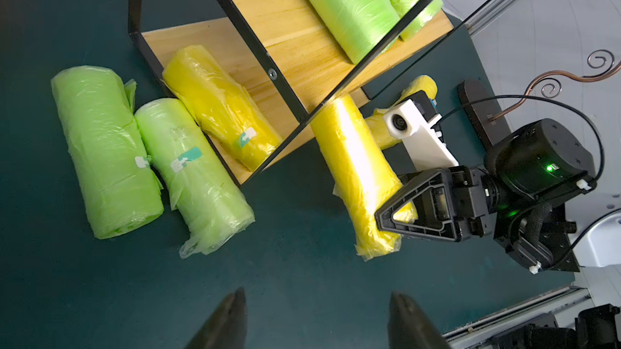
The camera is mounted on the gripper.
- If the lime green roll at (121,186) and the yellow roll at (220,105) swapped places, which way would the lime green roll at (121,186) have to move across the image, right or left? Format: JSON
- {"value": "right"}
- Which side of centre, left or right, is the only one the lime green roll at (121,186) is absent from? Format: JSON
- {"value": "right"}
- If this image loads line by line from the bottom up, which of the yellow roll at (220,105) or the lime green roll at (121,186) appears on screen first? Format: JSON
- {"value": "the lime green roll"}
